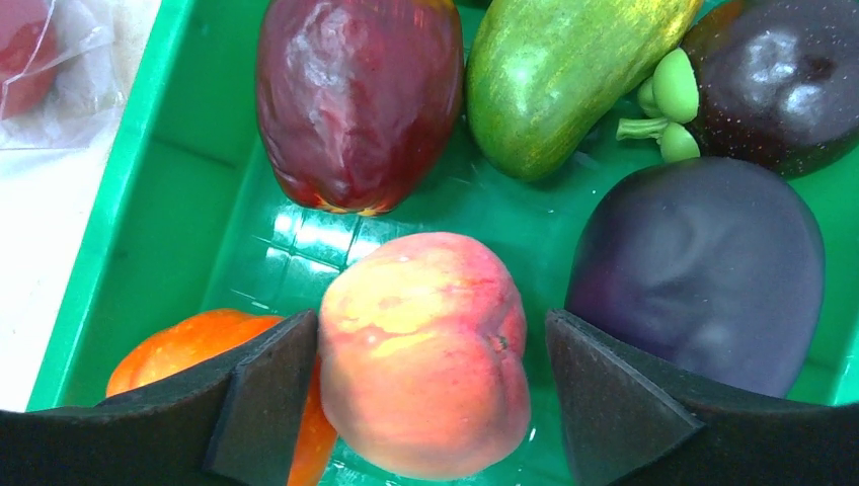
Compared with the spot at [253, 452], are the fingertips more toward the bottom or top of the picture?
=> The fingertips are closer to the top edge than the spot at [253, 452].
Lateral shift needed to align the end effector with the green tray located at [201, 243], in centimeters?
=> I'd say 9.7cm to the left.
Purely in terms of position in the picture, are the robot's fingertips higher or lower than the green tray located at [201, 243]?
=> In the picture, the robot's fingertips appear lower than the green tray located at [201, 243].
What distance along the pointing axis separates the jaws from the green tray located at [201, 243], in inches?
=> 1.8in forward.
